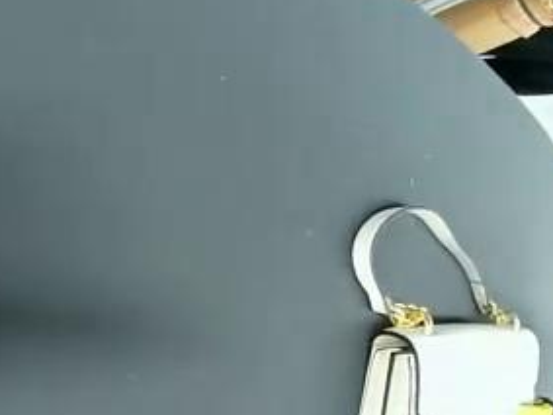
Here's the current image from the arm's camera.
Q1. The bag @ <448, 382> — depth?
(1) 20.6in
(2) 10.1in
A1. (2)

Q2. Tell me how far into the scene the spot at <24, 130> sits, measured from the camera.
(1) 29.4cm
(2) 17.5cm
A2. (2)

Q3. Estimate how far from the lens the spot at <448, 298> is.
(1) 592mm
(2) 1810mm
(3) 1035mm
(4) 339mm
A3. (4)

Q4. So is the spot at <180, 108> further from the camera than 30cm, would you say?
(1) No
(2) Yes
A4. (1)

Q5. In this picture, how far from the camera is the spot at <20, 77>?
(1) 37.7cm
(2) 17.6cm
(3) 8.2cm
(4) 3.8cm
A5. (2)

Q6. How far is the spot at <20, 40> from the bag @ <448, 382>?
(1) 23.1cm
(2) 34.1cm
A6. (2)

